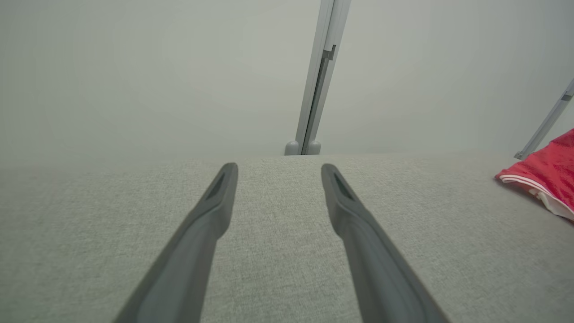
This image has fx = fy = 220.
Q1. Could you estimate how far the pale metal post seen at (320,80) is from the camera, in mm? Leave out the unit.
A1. 575

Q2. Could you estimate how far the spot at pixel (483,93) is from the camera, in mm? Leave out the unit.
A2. 719

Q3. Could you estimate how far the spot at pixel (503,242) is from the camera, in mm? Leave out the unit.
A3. 213

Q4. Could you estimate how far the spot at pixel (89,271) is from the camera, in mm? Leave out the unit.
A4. 146

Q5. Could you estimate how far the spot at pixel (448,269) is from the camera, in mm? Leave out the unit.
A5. 178

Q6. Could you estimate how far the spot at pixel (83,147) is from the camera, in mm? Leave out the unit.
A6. 501

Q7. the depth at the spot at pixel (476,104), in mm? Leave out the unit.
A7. 735

